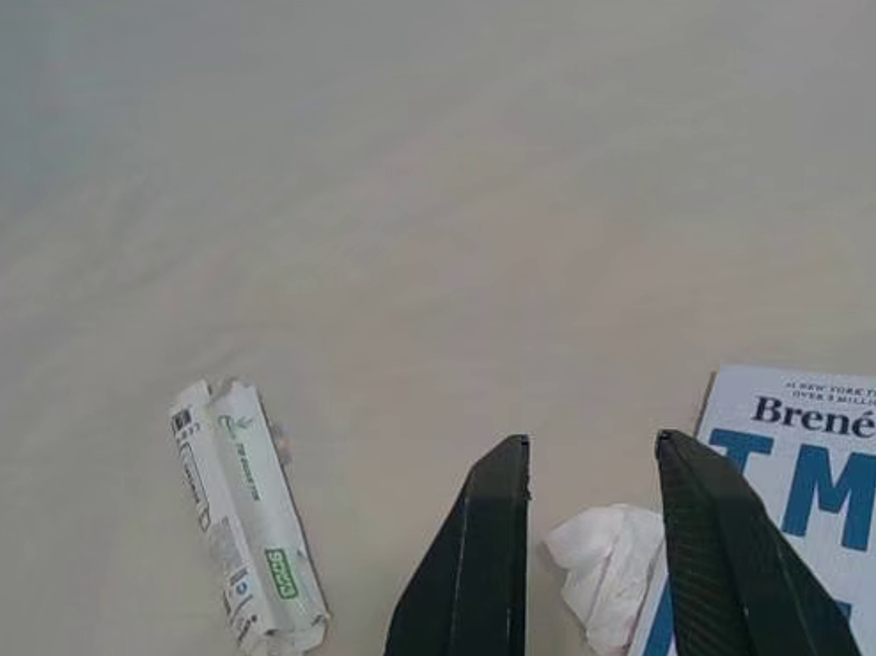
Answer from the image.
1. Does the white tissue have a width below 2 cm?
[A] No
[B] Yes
A
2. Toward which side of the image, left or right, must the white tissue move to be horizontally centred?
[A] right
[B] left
B
